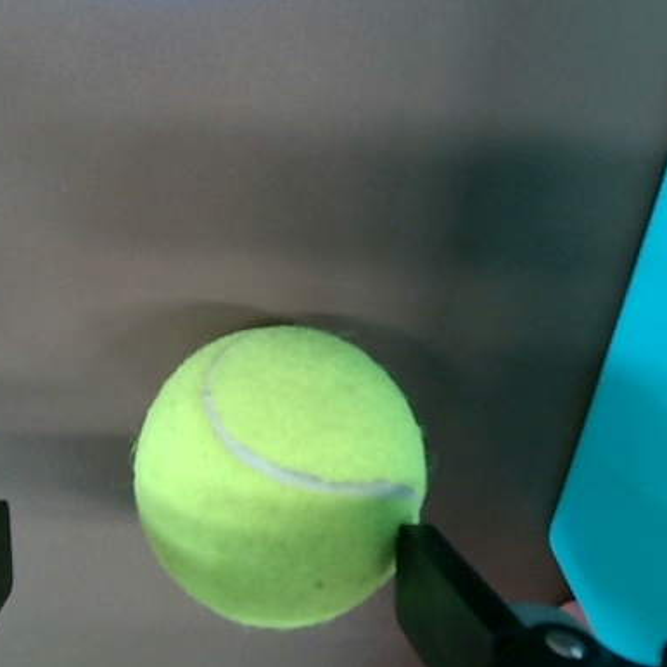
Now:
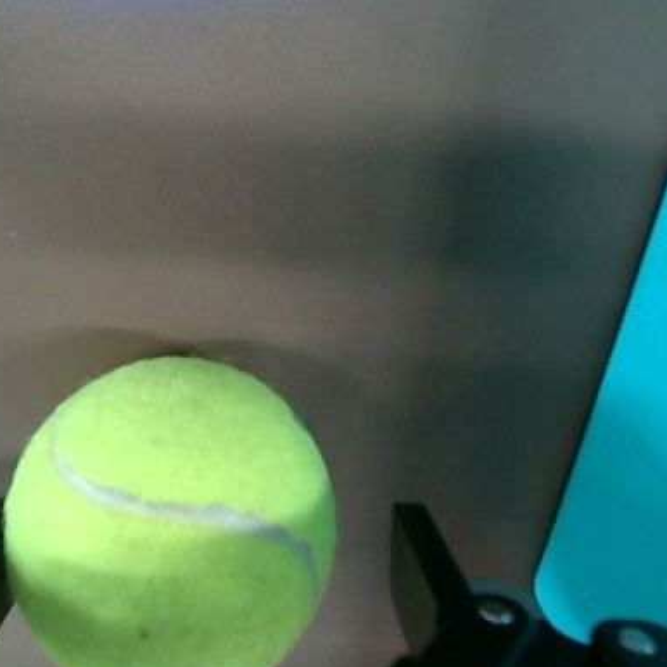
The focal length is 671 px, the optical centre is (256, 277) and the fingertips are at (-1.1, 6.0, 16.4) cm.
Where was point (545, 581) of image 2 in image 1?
[559, 549]
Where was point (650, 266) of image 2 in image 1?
[648, 259]
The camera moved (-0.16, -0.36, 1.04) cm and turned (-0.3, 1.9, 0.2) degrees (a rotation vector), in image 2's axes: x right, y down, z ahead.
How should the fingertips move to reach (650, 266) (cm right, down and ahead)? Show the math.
Same point in image 1: (648, 259)
Lens distortion: small
With the camera's turn undone = (648, 259) rotated by (0.3, -1.9, -0.2) degrees = (619, 255)
Shift in x = 619 - 650 = -31 px
Pixels from centre = 619 - 256 = 363 px
Depth = (focal length × move right - pixels from centre × move ahead) / shift = (671 × (-0.16) - 363 × 1.04) / (-31) = (-107.36 - 377.52) / (-31) = -484.88 / (-31) = 15.6 cm
Right of the camera ≈ 9.3 cm
Down from the camera ≈ -0.2 cm
From the fingertips = (right, down, depth) - fingertips = (9.3, -0.2, 15.6) - (-1.1, 6.0, 16.4) = (10.4, -6.2, -0.8) cm
Is that point where the fingertips would close? no
